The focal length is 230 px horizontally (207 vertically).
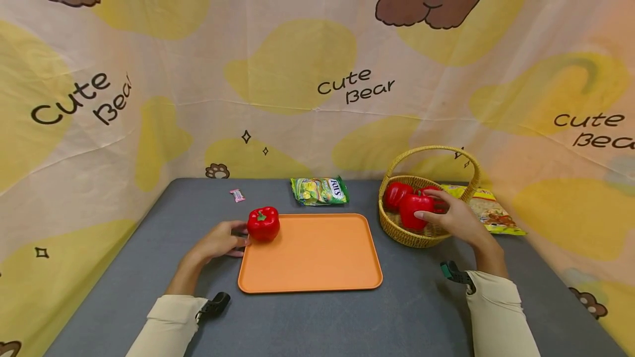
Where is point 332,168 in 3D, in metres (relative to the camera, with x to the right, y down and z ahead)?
(0.036, -0.032, 0.750)

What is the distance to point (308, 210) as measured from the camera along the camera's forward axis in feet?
2.177

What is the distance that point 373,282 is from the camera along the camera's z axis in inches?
19.62

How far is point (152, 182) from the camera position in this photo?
619 mm

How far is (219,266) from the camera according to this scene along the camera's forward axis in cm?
52.1

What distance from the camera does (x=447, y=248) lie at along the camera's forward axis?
0.596m

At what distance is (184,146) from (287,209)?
0.350m

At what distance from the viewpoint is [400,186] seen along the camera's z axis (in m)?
0.654

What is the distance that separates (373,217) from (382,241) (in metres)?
0.079

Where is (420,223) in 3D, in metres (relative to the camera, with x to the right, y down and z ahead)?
(0.223, 0.114, 0.527)

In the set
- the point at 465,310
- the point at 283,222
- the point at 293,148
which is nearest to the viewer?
the point at 465,310

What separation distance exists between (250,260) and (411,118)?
0.563 metres

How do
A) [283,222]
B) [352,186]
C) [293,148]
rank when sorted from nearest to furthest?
[283,222], [293,148], [352,186]

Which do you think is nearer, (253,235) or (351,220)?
(253,235)

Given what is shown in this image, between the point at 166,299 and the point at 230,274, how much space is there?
143mm

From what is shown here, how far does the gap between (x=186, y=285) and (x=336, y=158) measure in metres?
0.503

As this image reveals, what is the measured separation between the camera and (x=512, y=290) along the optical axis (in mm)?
384

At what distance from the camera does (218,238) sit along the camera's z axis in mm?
469

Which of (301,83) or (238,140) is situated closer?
(301,83)

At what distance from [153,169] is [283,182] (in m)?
0.353

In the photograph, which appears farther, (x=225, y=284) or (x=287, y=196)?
(x=287, y=196)

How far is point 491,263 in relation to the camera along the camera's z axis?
40.3cm

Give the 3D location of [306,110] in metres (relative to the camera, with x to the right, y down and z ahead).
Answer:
(-0.038, -0.195, 0.609)
